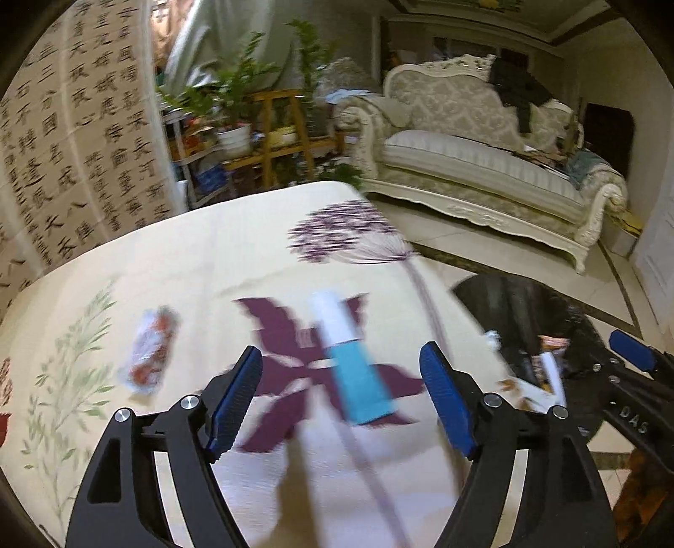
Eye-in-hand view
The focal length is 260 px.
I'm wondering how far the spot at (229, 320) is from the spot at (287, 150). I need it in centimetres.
107.8
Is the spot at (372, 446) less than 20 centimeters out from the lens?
yes
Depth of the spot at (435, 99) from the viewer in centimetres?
146.9
